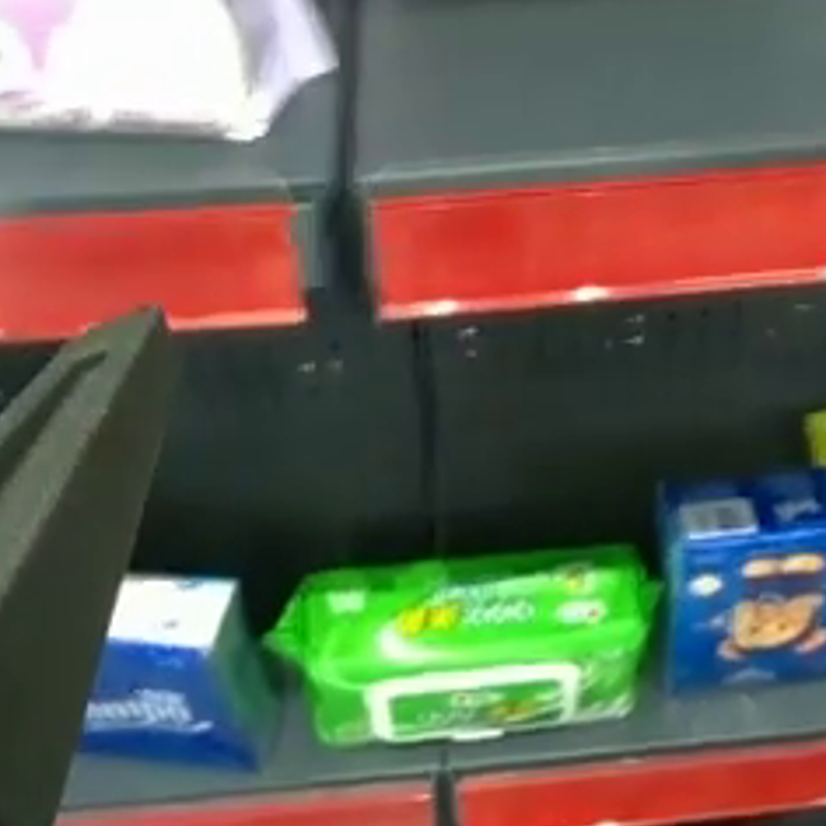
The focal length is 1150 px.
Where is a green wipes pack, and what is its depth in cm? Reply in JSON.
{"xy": [467, 645], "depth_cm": 62.1}
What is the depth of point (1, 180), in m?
0.381
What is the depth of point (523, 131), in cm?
39.1
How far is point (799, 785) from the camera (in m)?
0.686
